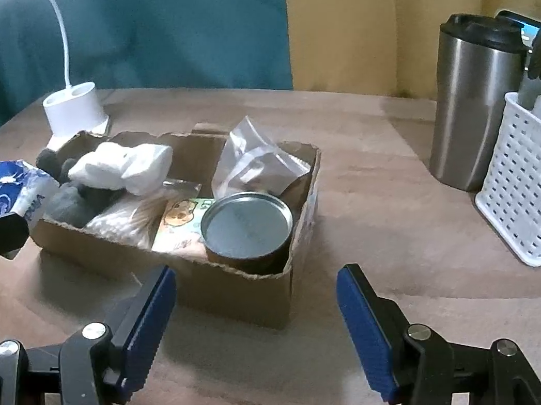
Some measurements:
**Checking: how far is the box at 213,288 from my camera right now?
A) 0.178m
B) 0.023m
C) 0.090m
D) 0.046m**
A

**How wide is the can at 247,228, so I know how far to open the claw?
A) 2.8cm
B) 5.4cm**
B

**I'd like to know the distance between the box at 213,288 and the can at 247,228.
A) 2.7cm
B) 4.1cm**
B

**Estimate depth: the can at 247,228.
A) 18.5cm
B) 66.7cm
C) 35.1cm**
A

